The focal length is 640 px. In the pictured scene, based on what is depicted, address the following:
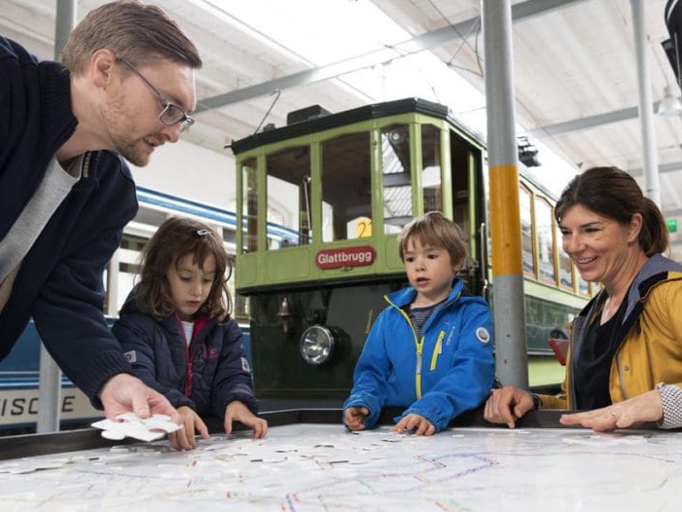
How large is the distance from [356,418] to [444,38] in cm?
571

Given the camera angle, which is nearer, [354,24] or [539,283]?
[539,283]

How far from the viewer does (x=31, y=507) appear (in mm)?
721

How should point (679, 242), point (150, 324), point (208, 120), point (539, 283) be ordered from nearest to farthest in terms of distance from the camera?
point (150, 324), point (539, 283), point (208, 120), point (679, 242)

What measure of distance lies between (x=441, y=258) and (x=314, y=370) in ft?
5.35

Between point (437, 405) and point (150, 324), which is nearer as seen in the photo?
point (437, 405)

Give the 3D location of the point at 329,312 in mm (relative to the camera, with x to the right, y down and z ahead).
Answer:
(-60, 306, 3416)

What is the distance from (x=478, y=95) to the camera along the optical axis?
26.4 feet

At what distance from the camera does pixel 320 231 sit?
3626 millimetres

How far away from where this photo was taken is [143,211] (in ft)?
15.5

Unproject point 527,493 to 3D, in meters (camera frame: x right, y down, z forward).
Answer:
(0.21, 0.27, 0.70)

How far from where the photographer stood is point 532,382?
392 centimetres

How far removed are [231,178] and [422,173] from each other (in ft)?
24.4

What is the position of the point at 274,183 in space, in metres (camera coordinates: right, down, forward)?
(-0.40, -0.44, 3.94)

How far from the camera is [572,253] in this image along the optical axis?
1.63m

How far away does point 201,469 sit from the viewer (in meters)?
0.97

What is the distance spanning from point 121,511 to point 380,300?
261 centimetres

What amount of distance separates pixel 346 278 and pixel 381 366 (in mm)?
1521

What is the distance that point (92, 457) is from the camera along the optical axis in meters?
1.18

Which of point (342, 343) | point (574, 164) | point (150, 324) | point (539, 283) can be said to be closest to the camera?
point (150, 324)

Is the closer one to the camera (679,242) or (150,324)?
(150,324)

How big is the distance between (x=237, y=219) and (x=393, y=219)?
107cm

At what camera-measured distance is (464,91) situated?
7946 millimetres
